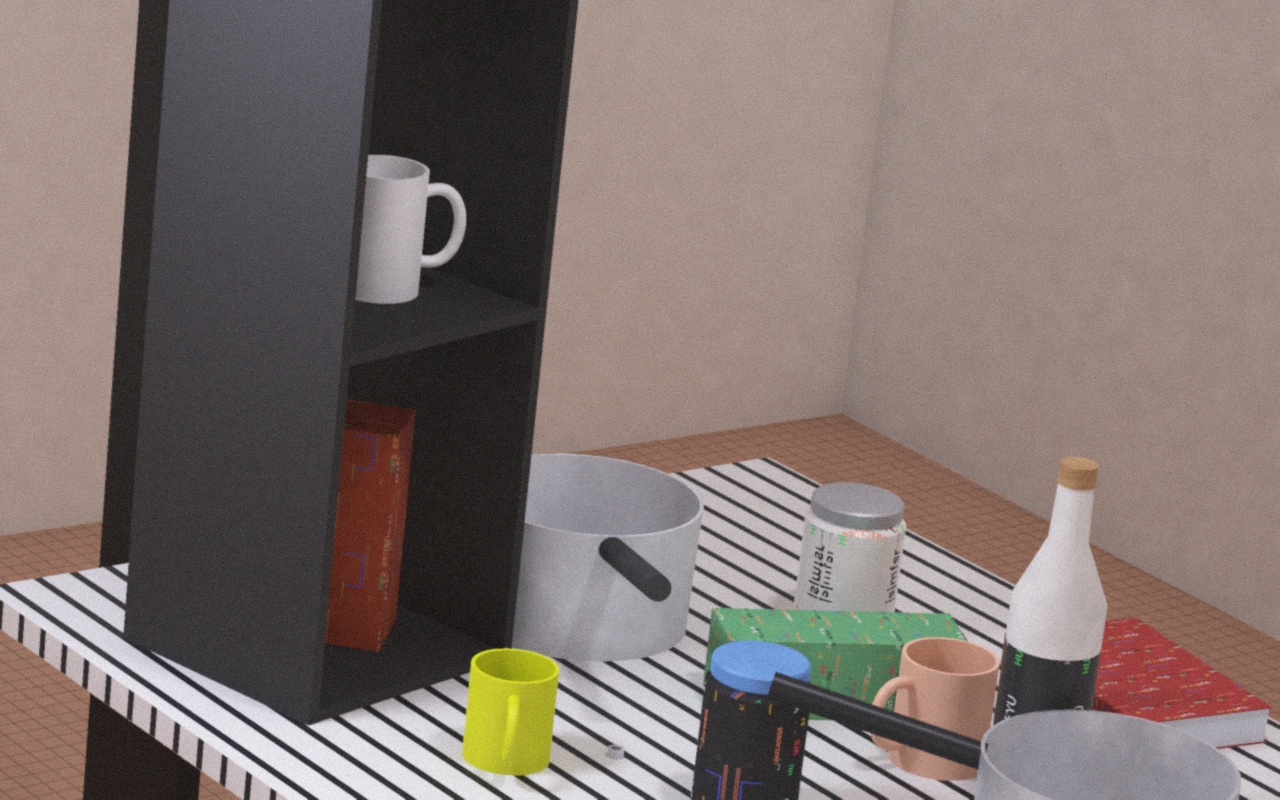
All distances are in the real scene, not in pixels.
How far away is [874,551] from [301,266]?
0.620 meters

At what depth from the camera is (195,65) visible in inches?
139.12

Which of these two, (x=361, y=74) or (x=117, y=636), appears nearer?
(x=361, y=74)

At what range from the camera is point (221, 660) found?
364.1cm

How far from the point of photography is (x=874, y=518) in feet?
12.535

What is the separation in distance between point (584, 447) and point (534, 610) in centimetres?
329.1

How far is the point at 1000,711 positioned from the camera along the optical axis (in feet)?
11.567

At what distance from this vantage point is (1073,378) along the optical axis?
22.619 feet

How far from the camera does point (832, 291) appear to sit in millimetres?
7267

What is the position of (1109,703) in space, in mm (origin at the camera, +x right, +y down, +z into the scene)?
(393, 254, 3724)

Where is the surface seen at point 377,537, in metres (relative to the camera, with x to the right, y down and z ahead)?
(-0.218, 0.114, 3.687)

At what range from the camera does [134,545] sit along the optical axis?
3.686m

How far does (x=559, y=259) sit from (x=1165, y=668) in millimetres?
3175

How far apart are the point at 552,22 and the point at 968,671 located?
2.077ft

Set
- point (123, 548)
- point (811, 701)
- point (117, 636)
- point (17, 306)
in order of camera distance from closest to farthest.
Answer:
point (811, 701)
point (117, 636)
point (123, 548)
point (17, 306)

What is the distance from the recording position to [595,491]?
3.931 metres

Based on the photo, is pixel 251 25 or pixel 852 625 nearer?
pixel 251 25

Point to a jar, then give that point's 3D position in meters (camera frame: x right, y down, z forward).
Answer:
(851, 549), at (0.182, 0.129, 3.824)
